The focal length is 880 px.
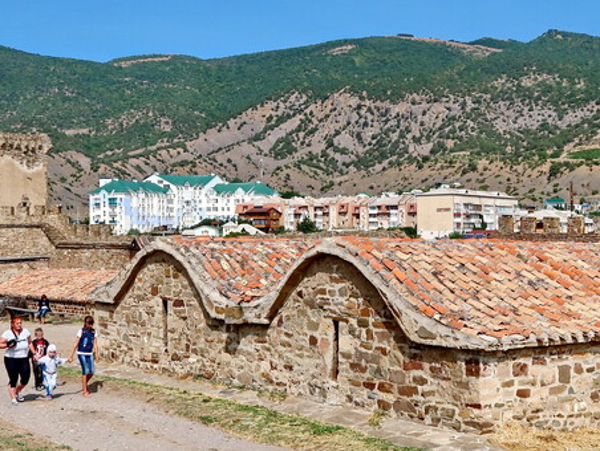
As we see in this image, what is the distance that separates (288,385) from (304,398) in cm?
48

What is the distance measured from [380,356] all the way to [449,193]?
63.6 m

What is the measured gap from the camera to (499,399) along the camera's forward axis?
1068 cm

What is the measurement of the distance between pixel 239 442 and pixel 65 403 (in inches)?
164

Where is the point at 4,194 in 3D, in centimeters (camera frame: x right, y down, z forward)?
(-1744, -184, 5347)

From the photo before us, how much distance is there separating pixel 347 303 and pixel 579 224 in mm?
16501

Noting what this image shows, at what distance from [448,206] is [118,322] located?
182 feet

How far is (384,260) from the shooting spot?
12.5 metres

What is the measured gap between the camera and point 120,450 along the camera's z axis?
11.1 meters

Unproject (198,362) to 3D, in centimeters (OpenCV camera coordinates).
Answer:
(-179, 245, 1574)

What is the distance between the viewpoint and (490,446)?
10.3 meters

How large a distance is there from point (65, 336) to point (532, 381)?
15799mm

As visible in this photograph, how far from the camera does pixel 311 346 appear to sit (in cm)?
1345

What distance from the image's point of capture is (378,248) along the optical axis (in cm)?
1289

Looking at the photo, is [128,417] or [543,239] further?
[543,239]

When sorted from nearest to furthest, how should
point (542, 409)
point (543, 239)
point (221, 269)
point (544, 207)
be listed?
point (542, 409) → point (221, 269) → point (543, 239) → point (544, 207)

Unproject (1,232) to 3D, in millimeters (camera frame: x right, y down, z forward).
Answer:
(-15092, 385, 45842)

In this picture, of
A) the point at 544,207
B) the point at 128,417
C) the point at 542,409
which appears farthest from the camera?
the point at 544,207

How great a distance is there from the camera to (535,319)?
452 inches

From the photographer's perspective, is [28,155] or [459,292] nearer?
[459,292]

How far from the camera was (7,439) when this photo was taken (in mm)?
11114

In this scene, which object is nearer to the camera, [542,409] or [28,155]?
[542,409]

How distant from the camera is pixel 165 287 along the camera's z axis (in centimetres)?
1656
